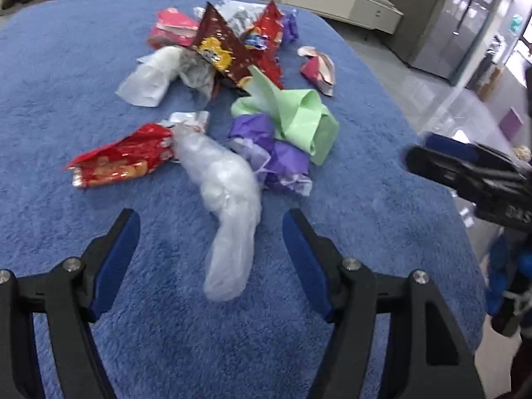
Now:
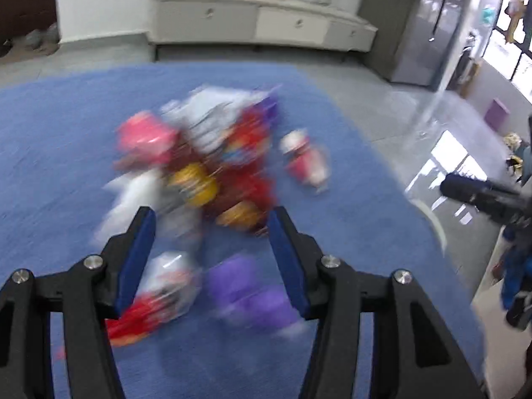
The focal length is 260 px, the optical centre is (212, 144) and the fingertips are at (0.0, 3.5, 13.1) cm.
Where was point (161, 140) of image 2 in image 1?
[188, 28]
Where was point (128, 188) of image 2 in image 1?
[155, 53]
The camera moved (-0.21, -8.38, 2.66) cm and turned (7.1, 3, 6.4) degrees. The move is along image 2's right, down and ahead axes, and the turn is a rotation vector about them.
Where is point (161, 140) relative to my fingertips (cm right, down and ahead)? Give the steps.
Same point in image 1: (188, 28)
Lens distortion: too large to triangulate
Depth by eye ≈ 23.4 cm
Right of the camera = (x - centre x) · depth / focal length = (161 - 212) · 23.4 / 260 = -4.6 cm
Down from the camera = (y - centre y) · depth / focal length = (140 - 144) · 23.4 / 260 = -0.4 cm
From the fingertips = (right, down, depth) - fingertips = (-4.6, -0.4, 23.4) - (0.0, 3.5, 13.1) = (-4.6, -3.9, 10.3) cm
Between the fingers? no
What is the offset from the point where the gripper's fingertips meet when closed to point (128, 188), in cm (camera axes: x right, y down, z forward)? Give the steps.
Same point in image 1: (155, 53)
Lens distortion: too large to triangulate
Depth by eye ≈ 20.0 cm
Right of the camera ≈ -6.8 cm
Down from the camera ≈ 3.6 cm
From the fingertips = (right, down, depth) - fingertips = (-6.8, 3.6, 20.0) - (0.0, 3.5, 13.1) = (-6.8, 0.1, 6.9) cm
Between the fingers? no
